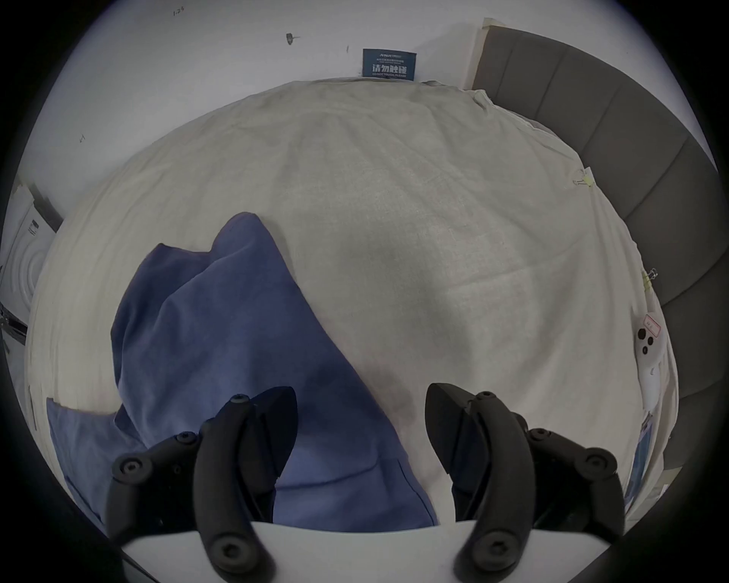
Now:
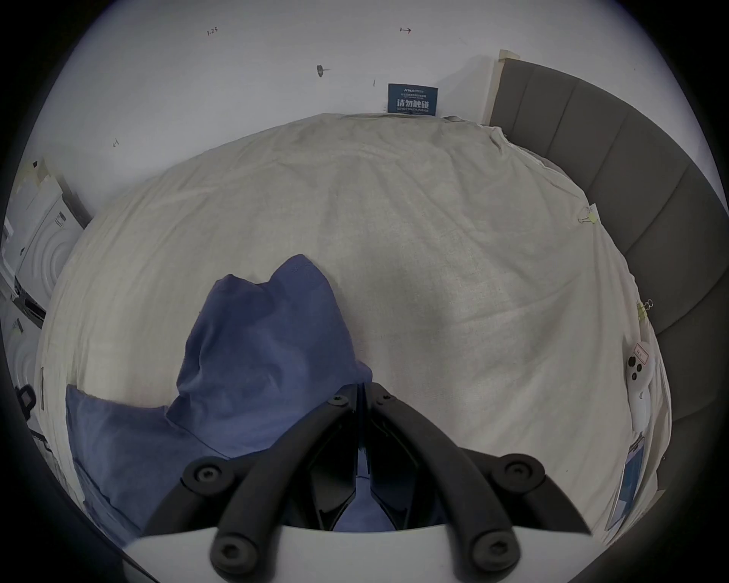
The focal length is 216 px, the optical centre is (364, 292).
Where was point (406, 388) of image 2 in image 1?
[390, 379]
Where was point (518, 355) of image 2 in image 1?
[532, 326]
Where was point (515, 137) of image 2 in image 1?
[499, 102]
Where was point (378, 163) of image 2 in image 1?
[348, 117]
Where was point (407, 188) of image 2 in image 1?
[382, 137]
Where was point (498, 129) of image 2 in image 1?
[482, 91]
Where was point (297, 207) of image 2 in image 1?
[252, 165]
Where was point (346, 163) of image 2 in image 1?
[311, 119]
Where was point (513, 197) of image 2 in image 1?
[504, 151]
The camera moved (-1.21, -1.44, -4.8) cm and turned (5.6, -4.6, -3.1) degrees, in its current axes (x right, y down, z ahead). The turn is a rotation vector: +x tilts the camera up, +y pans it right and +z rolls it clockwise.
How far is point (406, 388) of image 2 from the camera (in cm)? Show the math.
Same point in image 1: (390, 379)
Lens distortion: too large to triangulate
Depth ≈ 15.4 cm
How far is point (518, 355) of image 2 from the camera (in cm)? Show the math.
Same point in image 1: (532, 326)
Lens distortion: too large to triangulate
Depth ≈ 15.7 cm
